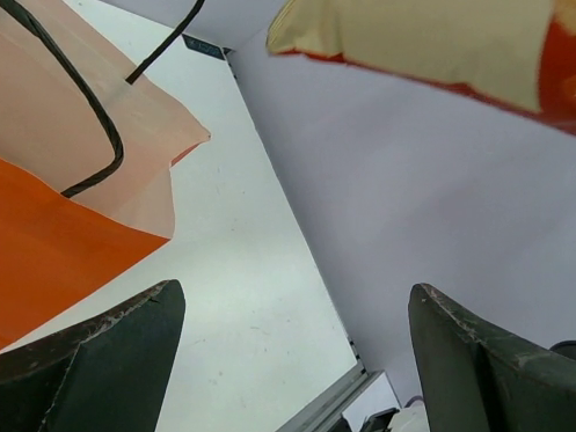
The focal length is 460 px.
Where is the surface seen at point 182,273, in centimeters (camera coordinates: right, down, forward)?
(-14.1, 7.8, 61.4)

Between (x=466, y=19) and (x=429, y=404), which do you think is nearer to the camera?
(x=429, y=404)

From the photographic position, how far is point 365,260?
34.69 inches

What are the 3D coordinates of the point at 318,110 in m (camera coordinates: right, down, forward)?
(0.061, -0.209, 0.915)

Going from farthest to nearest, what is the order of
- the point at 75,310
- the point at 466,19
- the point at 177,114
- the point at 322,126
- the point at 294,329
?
the point at 322,126 → the point at 294,329 → the point at 75,310 → the point at 177,114 → the point at 466,19

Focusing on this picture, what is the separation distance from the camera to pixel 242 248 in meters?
0.735

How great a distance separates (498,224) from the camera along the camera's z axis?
74.8 cm

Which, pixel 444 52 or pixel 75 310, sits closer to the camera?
pixel 444 52

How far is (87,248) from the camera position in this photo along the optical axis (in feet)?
0.857

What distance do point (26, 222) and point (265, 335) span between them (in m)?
0.482

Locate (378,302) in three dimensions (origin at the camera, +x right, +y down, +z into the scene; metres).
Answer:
(0.177, 0.170, 0.873)

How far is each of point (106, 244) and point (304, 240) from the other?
644 mm

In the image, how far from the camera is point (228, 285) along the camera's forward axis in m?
0.671

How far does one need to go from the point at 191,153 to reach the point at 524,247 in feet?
1.849

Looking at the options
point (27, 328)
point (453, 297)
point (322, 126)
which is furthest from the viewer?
point (322, 126)

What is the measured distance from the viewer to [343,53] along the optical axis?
10.94 inches

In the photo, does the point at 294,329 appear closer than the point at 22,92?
No

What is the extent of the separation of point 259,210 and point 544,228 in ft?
1.563

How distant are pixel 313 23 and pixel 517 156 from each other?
0.570 m

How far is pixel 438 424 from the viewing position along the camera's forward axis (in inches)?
4.33

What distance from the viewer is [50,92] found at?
1.055 feet

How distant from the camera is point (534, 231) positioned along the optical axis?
28.28 inches
